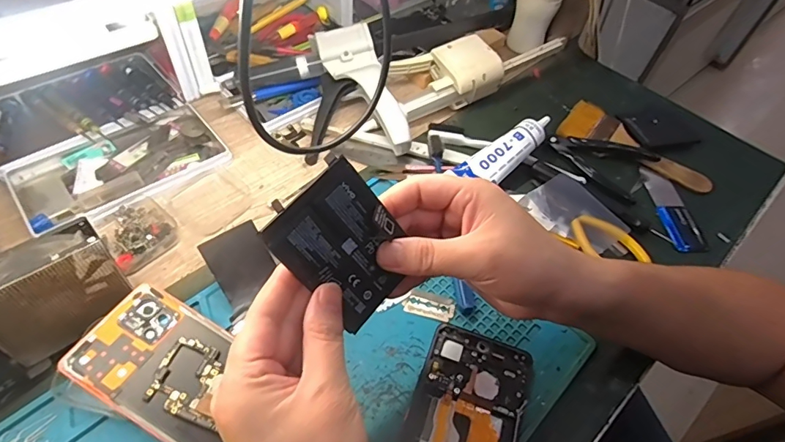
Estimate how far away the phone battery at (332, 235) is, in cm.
26.1
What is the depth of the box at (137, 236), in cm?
39.4
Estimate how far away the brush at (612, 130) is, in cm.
50.2
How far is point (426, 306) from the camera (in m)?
0.372
